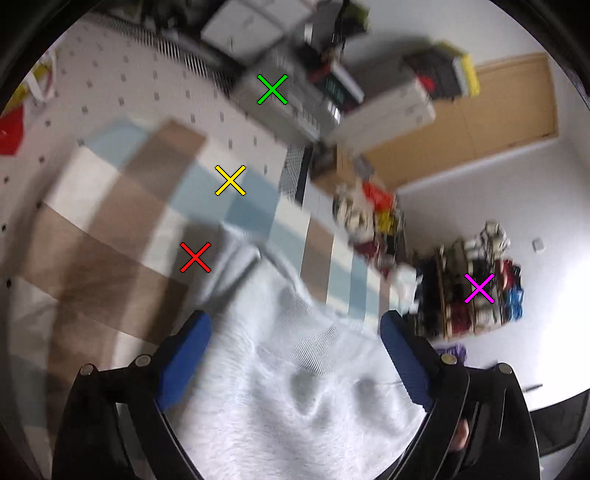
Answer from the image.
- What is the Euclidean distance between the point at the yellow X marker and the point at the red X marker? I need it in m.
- ~0.104 m.
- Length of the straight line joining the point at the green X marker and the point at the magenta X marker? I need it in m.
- ~1.658 m.
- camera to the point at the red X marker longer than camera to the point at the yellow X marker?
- Nope.
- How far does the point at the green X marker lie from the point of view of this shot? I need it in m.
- ~0.866 m.
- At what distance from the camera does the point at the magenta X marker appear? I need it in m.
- ~1.102 m.
